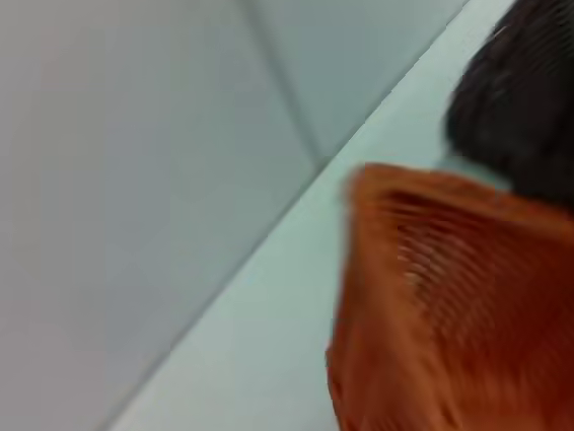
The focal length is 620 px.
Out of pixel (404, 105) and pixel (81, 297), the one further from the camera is pixel (404, 105).
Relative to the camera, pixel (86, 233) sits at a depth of 38.5 centimetres.
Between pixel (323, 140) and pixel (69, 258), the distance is 22.5 centimetres.
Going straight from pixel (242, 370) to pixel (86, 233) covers 14.1 centimetres.
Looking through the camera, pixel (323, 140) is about 50.9 centimetres away.
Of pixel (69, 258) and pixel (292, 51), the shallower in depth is pixel (69, 258).
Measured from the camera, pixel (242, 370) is 42.9 centimetres away.
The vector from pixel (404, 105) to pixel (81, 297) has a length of 30.3 centimetres.
